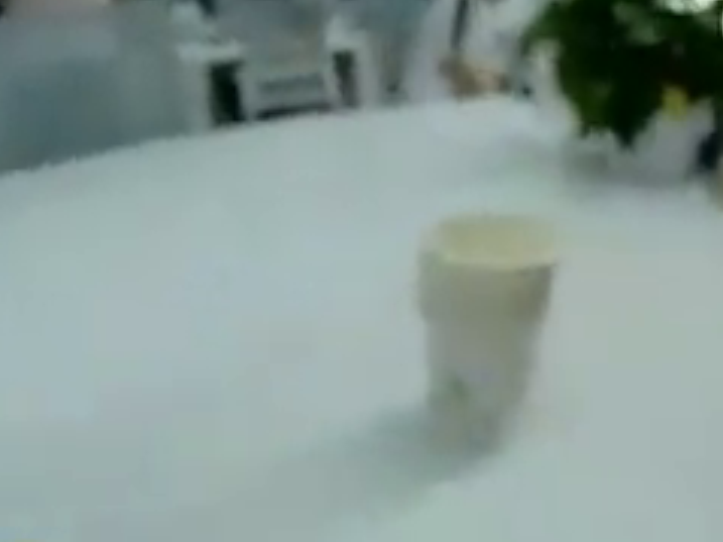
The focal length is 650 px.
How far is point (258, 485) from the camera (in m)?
0.31
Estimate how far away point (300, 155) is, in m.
0.93
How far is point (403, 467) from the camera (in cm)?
32.5
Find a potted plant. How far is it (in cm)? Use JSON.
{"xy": [651, 71], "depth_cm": 70.8}
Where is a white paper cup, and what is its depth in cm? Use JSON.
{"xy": [482, 264], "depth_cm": 29.5}
